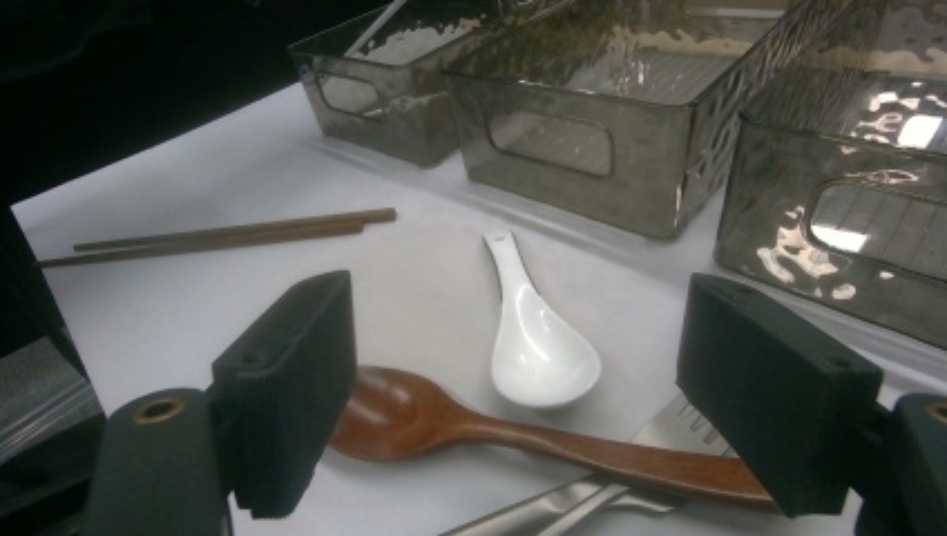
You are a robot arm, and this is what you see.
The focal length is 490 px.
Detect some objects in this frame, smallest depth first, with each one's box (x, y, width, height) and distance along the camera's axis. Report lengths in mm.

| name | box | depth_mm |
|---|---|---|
| transparent gray plastic bin | [715, 0, 232, 348] | 174 |
| brown wooden spoon | [331, 366, 444, 143] | 189 |
| white ceramic spoon | [485, 230, 116, 179] | 198 |
| transparent gray plastic bin | [444, 0, 402, 239] | 223 |
| wooden chopstick | [74, 208, 324, 44] | 315 |
| wooden chopstick | [36, 221, 328, 47] | 317 |
| transparent gray plastic bin | [288, 0, 268, 168] | 337 |

